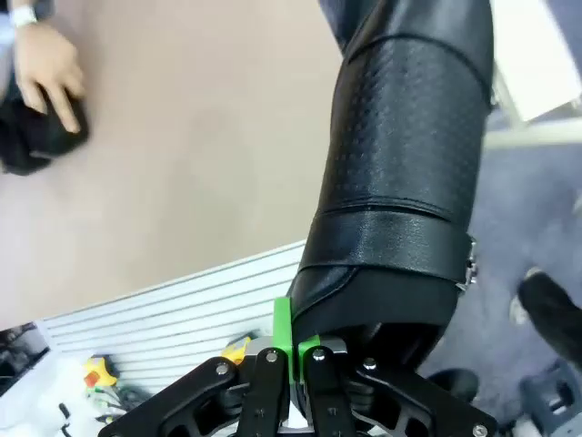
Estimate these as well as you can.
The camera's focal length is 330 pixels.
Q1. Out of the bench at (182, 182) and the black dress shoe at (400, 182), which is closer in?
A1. the black dress shoe

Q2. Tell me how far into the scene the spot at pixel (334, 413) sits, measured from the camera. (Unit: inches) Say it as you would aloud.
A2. three inches

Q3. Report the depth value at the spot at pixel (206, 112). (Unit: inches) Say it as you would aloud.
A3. sixteen inches

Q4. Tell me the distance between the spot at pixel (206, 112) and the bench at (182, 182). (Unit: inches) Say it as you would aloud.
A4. four inches

